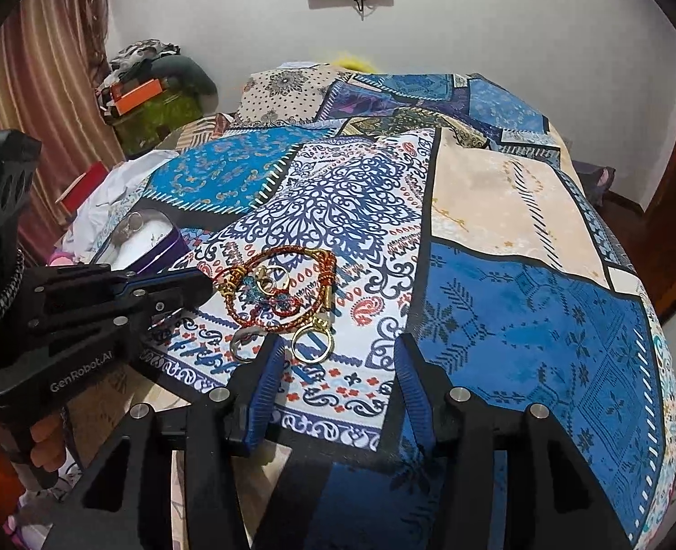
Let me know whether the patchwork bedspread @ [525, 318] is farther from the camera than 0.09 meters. Yes
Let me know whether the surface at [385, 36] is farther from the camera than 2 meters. No
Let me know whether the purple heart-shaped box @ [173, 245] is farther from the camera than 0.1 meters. Yes
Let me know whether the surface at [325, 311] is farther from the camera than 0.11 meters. Yes
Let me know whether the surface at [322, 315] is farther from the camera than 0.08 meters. Yes
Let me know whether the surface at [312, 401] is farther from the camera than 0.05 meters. Yes
